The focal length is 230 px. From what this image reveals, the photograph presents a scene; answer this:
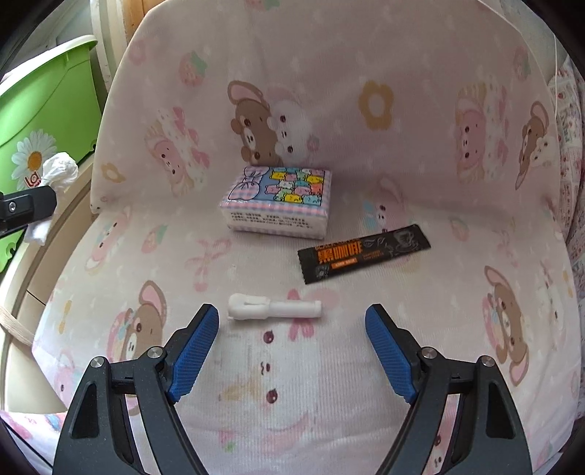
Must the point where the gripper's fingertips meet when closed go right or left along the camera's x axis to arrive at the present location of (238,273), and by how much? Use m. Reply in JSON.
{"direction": "left", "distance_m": 0.037}

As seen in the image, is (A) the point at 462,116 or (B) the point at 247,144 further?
(B) the point at 247,144

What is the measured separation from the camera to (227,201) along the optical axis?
146 mm

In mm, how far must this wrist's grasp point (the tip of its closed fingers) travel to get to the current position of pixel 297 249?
43

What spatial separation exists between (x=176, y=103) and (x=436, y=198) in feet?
0.78

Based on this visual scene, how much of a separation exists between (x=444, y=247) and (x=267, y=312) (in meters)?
0.14

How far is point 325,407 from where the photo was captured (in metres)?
0.09

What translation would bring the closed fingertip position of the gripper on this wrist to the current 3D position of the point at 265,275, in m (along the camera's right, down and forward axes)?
(-0.018, -0.018, 0.013)

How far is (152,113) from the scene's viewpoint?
149 mm

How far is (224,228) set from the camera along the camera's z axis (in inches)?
6.71

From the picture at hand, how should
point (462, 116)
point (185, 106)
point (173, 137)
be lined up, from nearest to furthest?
point (462, 116) → point (185, 106) → point (173, 137)

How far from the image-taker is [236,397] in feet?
0.31

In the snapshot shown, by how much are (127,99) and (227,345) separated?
0.22 metres

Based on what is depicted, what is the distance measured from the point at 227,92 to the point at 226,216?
3.80 inches

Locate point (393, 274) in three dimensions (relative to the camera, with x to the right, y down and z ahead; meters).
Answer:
(0.067, 0.018, 0.137)

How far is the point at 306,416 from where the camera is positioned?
0.09 m

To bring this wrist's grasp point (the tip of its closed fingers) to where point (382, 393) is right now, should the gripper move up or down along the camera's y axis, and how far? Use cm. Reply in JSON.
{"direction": "down", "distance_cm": 4.0}

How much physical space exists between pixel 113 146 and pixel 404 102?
0.853 ft

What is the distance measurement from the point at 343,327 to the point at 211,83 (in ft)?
0.64

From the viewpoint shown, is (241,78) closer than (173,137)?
Yes

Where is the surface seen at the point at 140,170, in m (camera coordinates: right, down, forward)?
(-0.160, -0.081, 0.188)

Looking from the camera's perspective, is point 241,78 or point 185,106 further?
point 185,106

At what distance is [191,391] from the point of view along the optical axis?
0.10 metres

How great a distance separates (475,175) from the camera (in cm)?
13.2

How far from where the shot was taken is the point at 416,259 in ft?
0.47

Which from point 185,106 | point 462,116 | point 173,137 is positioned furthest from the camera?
point 173,137

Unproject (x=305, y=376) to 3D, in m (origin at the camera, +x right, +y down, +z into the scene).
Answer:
(0.007, 0.067, 0.103)
